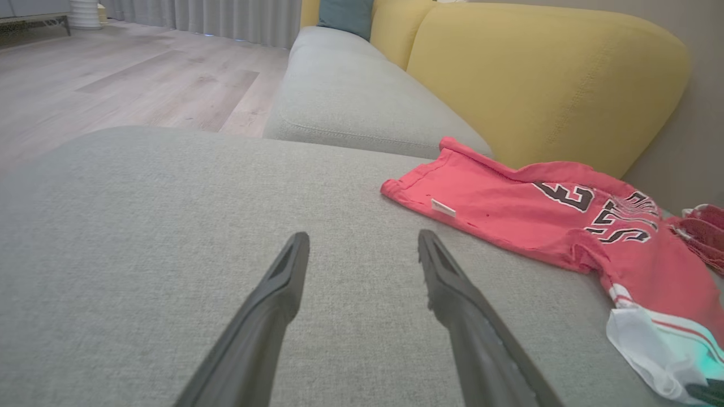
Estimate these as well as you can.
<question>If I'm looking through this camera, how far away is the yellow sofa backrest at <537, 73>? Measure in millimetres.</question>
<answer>638 mm</answer>
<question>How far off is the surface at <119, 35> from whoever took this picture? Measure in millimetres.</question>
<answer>2224 mm</answer>
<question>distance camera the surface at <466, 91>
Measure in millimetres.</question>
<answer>907 mm</answer>
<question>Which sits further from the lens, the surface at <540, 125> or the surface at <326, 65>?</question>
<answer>the surface at <326, 65></answer>
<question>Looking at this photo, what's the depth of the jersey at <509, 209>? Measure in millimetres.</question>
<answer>316 mm</answer>
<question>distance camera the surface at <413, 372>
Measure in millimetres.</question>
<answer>171 mm</answer>
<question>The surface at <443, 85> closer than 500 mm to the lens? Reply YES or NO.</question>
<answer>NO</answer>
